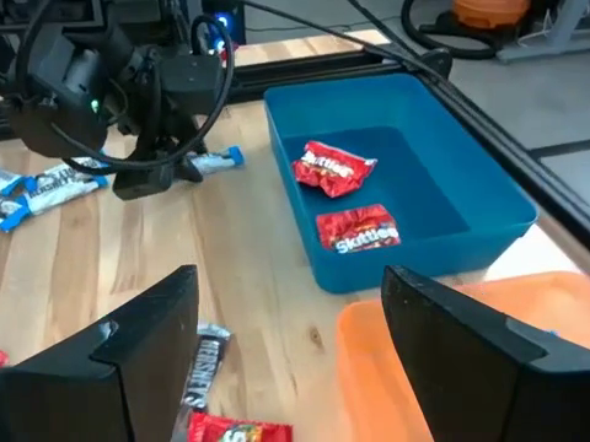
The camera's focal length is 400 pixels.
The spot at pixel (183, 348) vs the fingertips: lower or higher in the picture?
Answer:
lower
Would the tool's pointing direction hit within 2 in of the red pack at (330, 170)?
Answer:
no
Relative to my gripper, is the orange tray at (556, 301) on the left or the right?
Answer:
right
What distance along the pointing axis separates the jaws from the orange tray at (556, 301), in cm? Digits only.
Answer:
15.5
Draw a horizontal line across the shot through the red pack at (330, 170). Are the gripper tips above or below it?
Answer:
below
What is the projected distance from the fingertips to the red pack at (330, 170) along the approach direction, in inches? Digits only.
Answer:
12.9
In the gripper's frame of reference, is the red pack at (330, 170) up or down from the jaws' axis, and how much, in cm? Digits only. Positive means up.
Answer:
-4.8
